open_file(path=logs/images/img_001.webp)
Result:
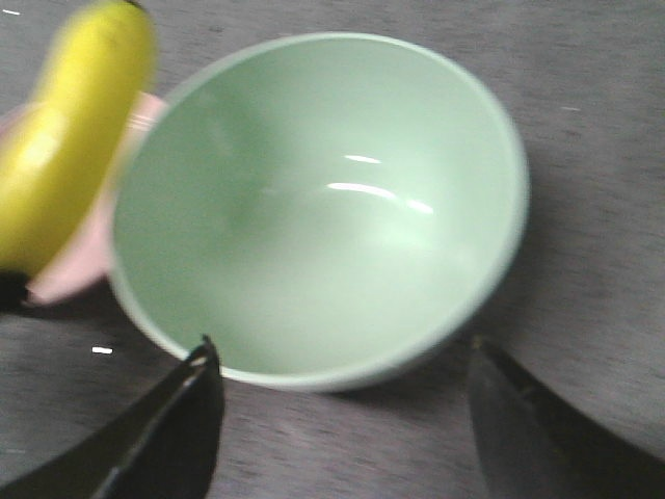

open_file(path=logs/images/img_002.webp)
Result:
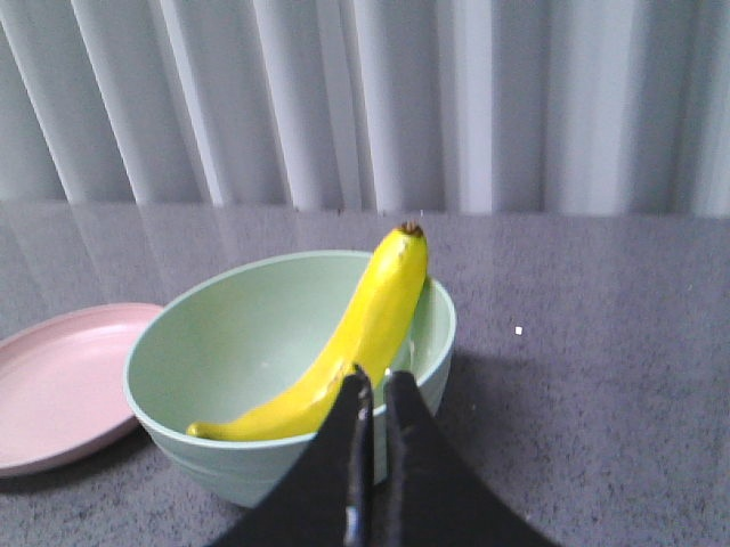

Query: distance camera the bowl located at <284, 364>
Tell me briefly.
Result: Roughly 42.9 centimeters from the viewpoint.
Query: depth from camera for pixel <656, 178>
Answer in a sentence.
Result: Pixel <656, 178> sits about 65.1 centimeters away.
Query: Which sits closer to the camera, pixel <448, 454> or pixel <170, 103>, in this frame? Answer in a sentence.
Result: Pixel <448, 454> is closer to the camera.
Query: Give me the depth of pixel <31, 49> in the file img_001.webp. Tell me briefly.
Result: Looks like 53.0 centimeters.
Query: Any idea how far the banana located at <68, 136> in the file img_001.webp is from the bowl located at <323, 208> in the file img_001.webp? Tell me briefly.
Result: roughly 15.6 centimeters
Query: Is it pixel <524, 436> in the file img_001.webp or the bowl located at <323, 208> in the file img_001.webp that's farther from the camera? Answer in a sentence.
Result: I think the bowl located at <323, 208> in the file img_001.webp.
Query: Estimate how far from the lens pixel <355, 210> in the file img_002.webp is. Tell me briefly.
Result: Depth: 80.5 centimeters.
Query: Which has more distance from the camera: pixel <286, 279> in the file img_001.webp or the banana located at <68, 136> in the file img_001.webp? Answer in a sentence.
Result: The more distant is pixel <286, 279> in the file img_001.webp.
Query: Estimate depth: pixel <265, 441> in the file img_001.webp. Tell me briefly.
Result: 27.4 centimeters, roughly.
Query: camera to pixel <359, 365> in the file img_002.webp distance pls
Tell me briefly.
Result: Around 36.3 centimeters.
